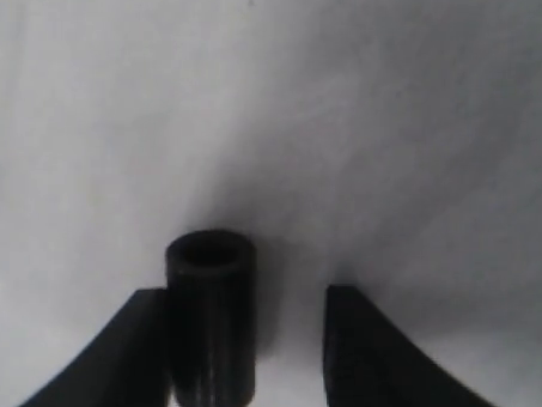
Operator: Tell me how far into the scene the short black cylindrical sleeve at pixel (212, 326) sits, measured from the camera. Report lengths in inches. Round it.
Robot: 5 inches.
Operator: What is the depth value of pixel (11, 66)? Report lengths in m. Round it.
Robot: 0.12 metres.
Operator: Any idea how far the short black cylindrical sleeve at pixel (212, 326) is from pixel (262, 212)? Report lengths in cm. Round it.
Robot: 3 centimetres.
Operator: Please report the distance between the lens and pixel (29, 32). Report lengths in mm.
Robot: 121 millimetres.
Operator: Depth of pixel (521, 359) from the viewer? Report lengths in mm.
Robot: 132 millimetres.
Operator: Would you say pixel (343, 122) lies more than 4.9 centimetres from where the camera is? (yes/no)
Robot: Yes.
